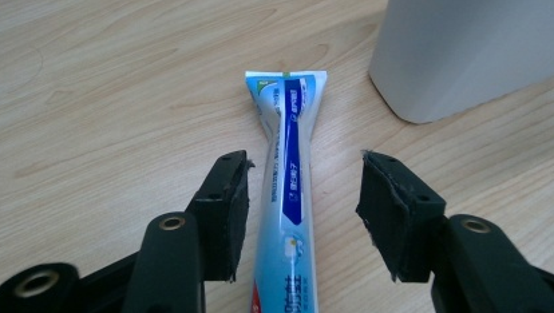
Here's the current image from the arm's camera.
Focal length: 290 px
Operator: Give an estimate of the distance between the point at (324,278) and the tube at (288,198). [m]
Robot: Roughly 0.060 m.
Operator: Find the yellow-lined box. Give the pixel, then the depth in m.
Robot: Yellow-lined box not visible.
Operator: Depth reading at the point at (179,10) in m?
Robot: Roughly 0.275 m.
Operator: Give the pixel coordinates of the box.
Robot: (460,51)
